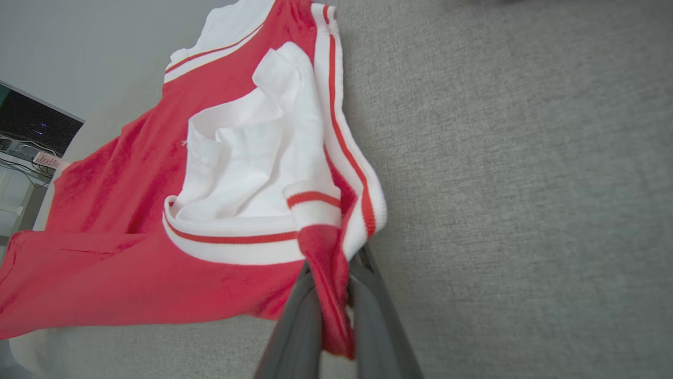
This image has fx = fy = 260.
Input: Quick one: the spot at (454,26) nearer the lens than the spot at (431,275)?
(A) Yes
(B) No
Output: B
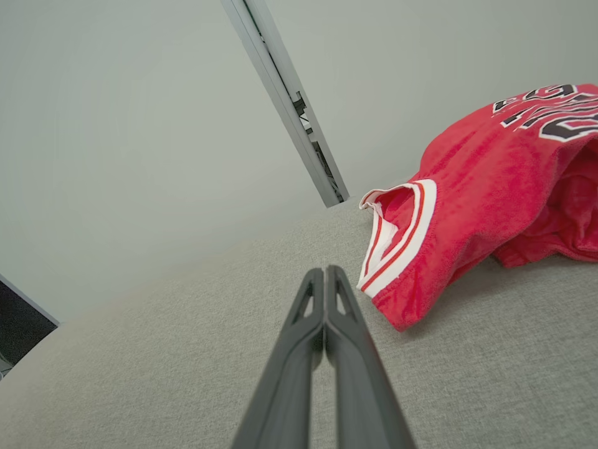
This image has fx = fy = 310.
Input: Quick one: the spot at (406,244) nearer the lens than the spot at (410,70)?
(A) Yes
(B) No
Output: A
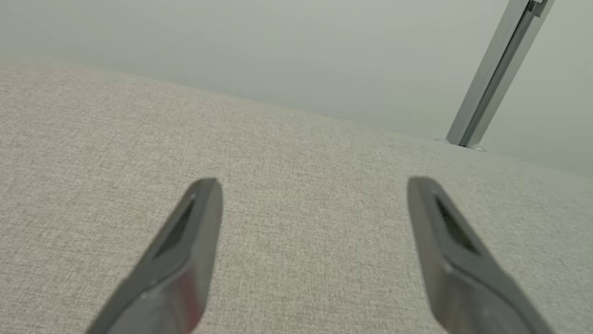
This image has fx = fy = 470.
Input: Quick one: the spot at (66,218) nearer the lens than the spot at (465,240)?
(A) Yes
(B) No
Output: B
